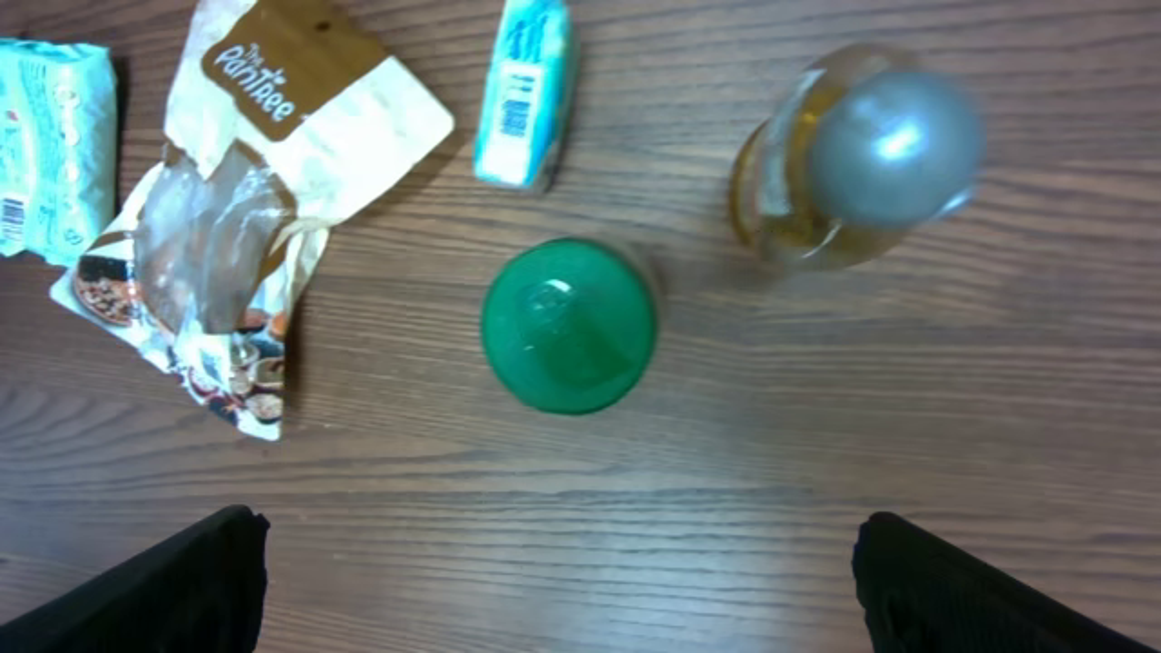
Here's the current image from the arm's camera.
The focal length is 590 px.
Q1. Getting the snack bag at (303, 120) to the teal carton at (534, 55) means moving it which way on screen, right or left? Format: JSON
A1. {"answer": "right"}

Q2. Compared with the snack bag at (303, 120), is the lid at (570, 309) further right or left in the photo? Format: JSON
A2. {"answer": "right"}

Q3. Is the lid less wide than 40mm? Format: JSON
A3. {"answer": false}

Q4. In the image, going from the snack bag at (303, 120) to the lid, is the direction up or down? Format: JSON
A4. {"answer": "down"}

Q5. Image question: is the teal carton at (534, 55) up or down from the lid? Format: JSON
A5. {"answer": "up"}

